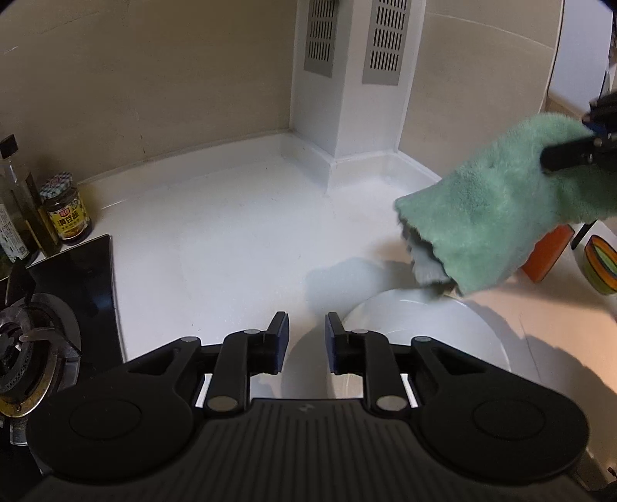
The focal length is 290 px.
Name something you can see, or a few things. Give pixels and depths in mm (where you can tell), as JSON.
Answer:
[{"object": "jar", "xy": [66, 211], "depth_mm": 278}, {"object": "green cloth", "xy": [498, 205]}, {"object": "bottle", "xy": [23, 201]}, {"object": "white counter", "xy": [231, 239], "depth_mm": 351}, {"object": "striped cup", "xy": [602, 267]}, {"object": "orange box", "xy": [548, 251], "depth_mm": 308}]

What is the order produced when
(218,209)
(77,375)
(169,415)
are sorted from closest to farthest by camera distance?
1. (169,415)
2. (77,375)
3. (218,209)

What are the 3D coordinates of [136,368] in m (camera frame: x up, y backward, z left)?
(-0.033, -0.073, 0.053)

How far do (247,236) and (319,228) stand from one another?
9.5cm

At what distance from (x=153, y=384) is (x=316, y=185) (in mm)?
427

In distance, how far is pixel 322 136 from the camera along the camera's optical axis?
44.6 centimetres

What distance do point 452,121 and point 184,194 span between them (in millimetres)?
432

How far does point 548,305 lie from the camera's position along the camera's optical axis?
1.026ft

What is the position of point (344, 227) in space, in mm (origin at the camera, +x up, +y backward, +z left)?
(45, -390, -47)

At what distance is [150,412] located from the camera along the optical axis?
0.053 metres

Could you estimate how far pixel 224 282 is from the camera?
303mm

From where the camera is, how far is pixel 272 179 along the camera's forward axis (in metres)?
0.461

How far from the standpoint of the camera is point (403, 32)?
0.324 metres

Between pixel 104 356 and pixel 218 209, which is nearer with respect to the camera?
pixel 104 356

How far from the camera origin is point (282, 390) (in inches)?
8.84

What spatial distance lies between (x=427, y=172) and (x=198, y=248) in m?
0.370

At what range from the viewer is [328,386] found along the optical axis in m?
0.226

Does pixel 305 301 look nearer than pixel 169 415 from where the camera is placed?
No
